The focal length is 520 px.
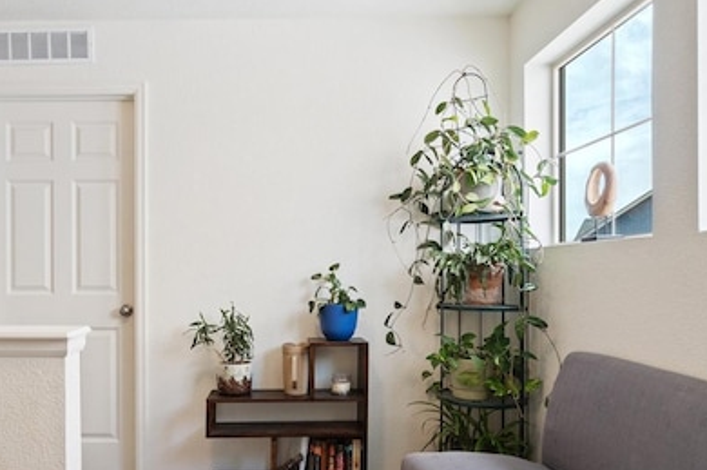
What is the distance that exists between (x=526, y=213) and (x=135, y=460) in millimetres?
2363

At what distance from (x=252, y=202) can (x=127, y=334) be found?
0.99 metres

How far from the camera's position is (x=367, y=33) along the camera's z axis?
9.32 ft

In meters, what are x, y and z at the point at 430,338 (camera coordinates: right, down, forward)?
(0.39, 0.55, 2.76)

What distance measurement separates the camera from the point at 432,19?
9.47ft

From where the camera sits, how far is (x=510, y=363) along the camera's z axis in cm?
246

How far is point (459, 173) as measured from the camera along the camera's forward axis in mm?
2477

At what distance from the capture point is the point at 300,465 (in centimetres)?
245

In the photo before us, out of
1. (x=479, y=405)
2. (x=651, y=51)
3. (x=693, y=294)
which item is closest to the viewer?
(x=693, y=294)

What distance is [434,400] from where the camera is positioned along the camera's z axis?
2.74 m

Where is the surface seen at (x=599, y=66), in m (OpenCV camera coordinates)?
(1.00, -0.69, 2.42)

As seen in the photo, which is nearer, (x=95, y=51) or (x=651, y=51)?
(x=651, y=51)

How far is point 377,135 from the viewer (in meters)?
2.81

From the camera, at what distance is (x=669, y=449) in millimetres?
1445

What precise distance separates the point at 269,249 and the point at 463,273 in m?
0.96

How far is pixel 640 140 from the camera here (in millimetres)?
2094

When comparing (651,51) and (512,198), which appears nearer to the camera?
(651,51)

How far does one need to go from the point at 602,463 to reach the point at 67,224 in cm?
259

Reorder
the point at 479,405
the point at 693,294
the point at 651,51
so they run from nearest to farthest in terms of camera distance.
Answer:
the point at 693,294, the point at 651,51, the point at 479,405

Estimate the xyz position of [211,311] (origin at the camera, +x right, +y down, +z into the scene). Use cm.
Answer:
(-75, 40, 262)

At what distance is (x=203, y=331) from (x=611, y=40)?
2.16 metres

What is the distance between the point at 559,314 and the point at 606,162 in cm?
64
